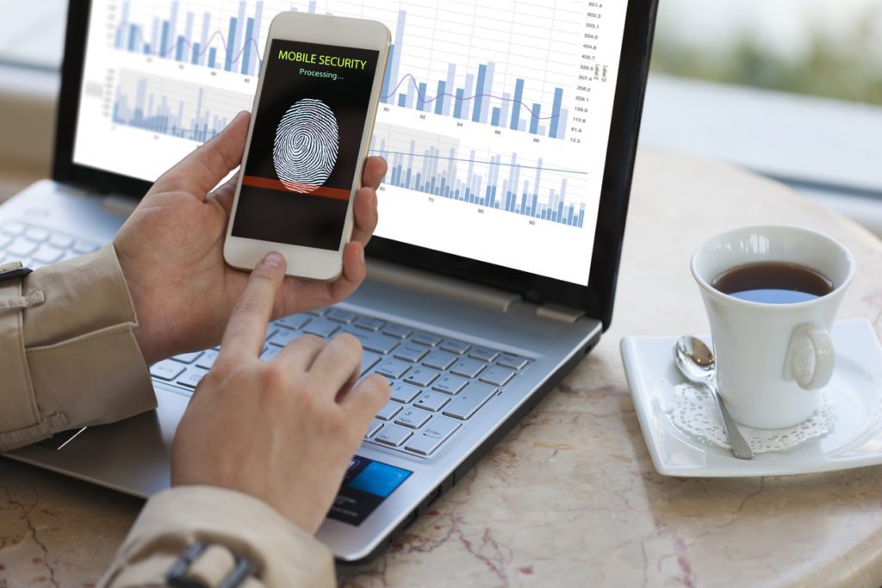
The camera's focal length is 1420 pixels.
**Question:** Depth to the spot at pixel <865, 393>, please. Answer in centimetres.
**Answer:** Close to 75.0 centimetres.

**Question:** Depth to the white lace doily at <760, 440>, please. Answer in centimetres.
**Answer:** Close to 72.1 centimetres.

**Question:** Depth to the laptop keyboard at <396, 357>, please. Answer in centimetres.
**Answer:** Close to 79.8 centimetres.

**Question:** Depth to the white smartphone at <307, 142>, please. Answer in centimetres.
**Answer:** Close to 76.7 centimetres.

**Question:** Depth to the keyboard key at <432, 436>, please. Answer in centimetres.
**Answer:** Close to 72.3 centimetres.

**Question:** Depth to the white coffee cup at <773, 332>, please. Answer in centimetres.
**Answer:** Close to 69.2 centimetres.

